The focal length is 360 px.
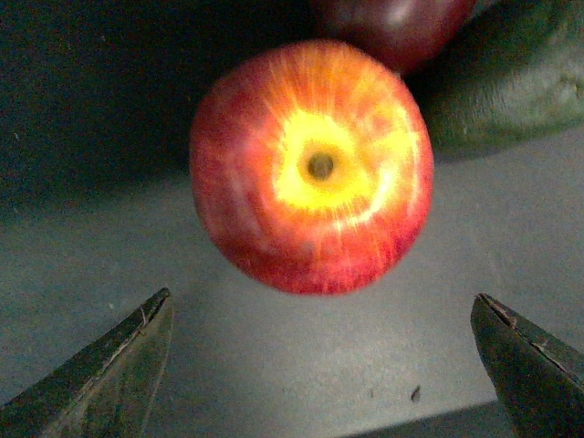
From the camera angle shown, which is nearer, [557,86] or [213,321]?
[557,86]

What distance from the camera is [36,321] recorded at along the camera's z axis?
13.0cm

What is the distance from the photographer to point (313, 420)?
0.143m

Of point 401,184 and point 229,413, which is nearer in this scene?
point 401,184

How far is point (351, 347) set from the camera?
144 millimetres

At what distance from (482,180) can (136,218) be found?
133 mm

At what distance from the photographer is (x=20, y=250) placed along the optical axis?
130 millimetres

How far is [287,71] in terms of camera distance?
81 millimetres

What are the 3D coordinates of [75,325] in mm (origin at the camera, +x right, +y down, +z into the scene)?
(-79, 37, 131)

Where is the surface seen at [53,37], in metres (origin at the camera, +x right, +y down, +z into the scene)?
(-0.087, -0.067, 0.131)

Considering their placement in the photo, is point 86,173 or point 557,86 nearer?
point 557,86

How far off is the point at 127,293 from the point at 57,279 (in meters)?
0.026

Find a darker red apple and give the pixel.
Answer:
(392, 27)

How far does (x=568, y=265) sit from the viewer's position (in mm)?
151

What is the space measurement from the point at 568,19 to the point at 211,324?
14.1 centimetres

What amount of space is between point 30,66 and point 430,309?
6.94 inches

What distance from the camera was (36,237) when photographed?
13.0cm

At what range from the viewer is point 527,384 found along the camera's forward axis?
78 millimetres
